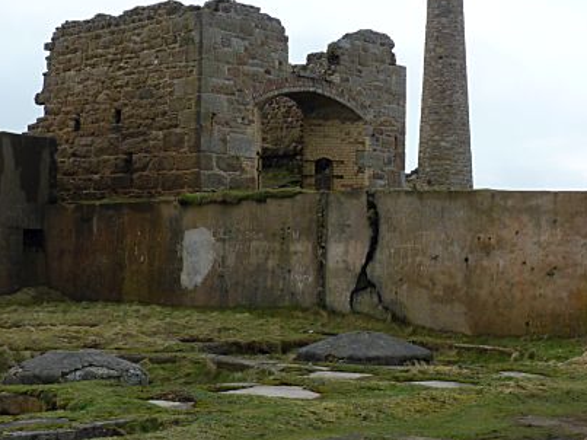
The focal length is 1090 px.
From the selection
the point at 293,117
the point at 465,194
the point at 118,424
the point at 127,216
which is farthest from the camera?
the point at 293,117

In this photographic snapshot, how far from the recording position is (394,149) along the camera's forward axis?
2104cm

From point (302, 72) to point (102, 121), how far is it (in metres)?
3.65

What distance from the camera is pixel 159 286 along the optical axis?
16.5 m

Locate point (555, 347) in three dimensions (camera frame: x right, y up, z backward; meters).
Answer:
(2.90, -1.41, -11.90)

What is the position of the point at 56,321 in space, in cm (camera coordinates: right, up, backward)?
(-294, -126, -1402)

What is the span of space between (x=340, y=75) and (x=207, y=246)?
5543 mm

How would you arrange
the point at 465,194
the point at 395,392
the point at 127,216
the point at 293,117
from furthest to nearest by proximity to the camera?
1. the point at 293,117
2. the point at 127,216
3. the point at 465,194
4. the point at 395,392

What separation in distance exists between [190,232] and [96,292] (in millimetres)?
2453

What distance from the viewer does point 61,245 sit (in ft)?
60.5

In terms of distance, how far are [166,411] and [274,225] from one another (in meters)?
8.29

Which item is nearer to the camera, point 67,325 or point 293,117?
point 67,325

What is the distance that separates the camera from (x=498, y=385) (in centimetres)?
882

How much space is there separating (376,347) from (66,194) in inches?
417

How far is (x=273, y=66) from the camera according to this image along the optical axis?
1897 centimetres

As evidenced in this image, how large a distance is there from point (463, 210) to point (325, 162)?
323 inches

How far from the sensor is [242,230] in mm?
15443

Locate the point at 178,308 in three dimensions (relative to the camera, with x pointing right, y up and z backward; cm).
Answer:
(-164, -127, -1596)

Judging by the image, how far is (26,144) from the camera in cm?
1935

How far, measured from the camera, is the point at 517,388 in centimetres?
863

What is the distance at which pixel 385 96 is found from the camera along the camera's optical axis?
20776 millimetres

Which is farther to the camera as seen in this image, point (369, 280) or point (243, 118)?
point (243, 118)

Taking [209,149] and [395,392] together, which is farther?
[209,149]
